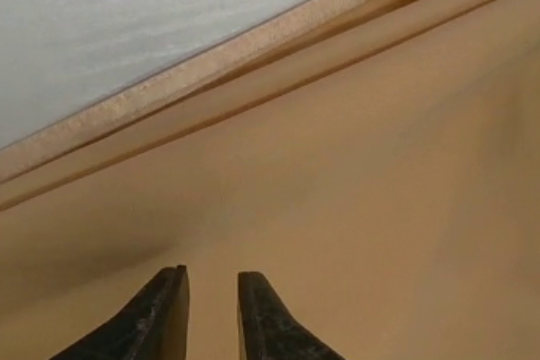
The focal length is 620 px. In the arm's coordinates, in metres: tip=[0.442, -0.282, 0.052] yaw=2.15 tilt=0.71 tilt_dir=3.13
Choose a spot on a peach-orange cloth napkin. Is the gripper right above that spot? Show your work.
Peach-orange cloth napkin: at (397, 149)
Spot straight below the gripper: (171, 243)
Gap right in the image ≈ 0.074 m
Gap up in the image ≈ 0.020 m
Image right, in the arm's axes = (cos(yaw), sin(yaw)) = (cos(2.15), sin(2.15)) = (-0.547, 0.837)
Image up, in the arm's axes = (-sin(yaw), cos(yaw)) = (-0.837, -0.547)
Move = gap right × image right + gap up × image up = 0.074 × (-0.547, 0.837) + 0.020 × (-0.837, -0.547) = (-0.057, 0.051) m
Target = tip + move = (0.442, -0.282) + (-0.057, 0.051) = (0.385, -0.231) m
Length of the move = √((-0.057)² + 0.051²) = 0.076 m
Lined up (within 0.02 m)? 0.076 ≥ 0.02, so no
